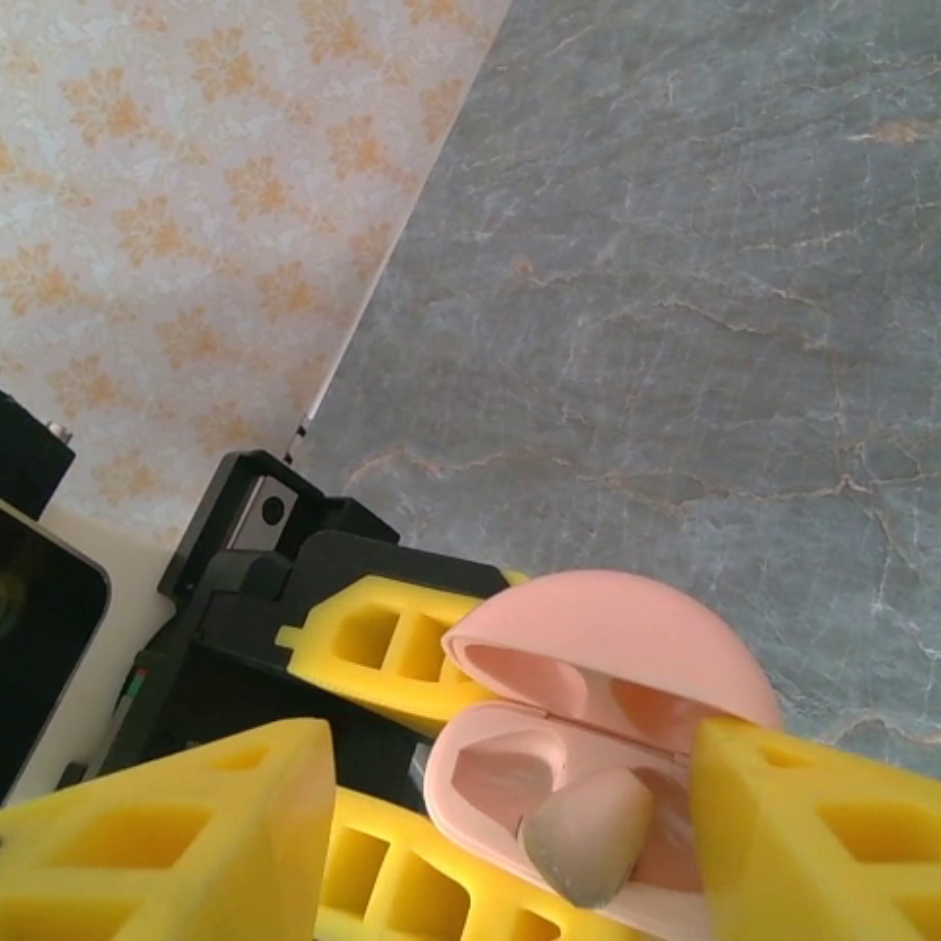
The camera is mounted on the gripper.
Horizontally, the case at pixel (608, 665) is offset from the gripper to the right.
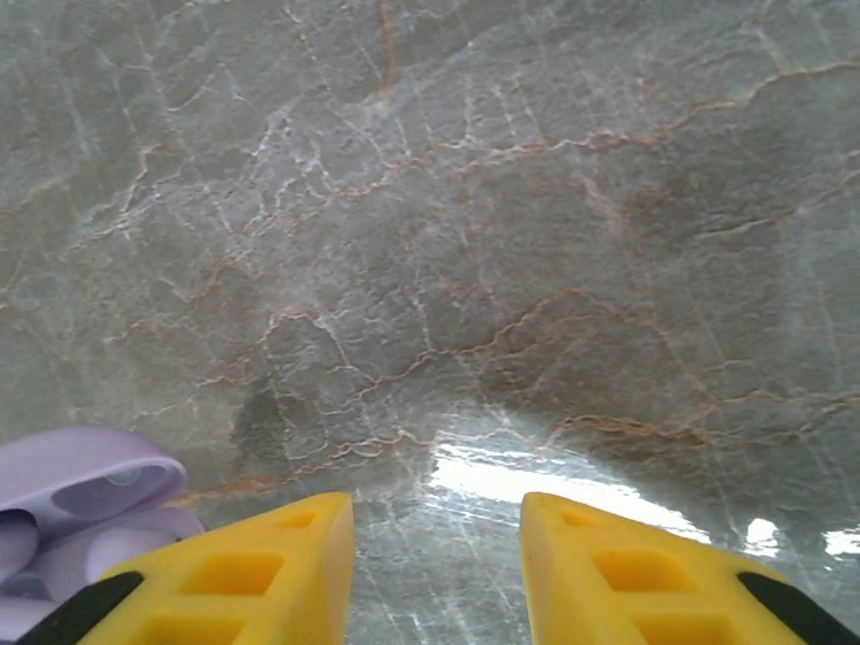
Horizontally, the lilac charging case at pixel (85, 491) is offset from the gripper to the left.
